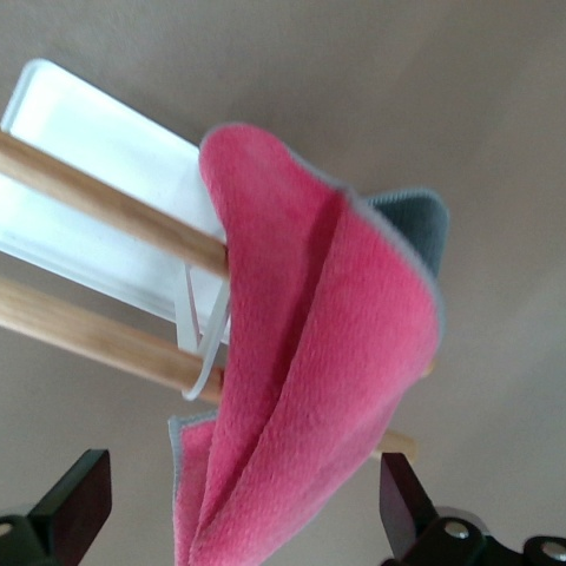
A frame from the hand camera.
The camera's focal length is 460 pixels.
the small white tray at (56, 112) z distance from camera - 240 mm
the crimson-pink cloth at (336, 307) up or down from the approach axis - up
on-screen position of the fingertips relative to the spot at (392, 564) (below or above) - above
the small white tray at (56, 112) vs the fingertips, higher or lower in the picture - higher
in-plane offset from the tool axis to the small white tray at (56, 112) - 106 mm to the left, 148 mm up
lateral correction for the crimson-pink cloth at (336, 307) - right
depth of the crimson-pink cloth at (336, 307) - 172 mm
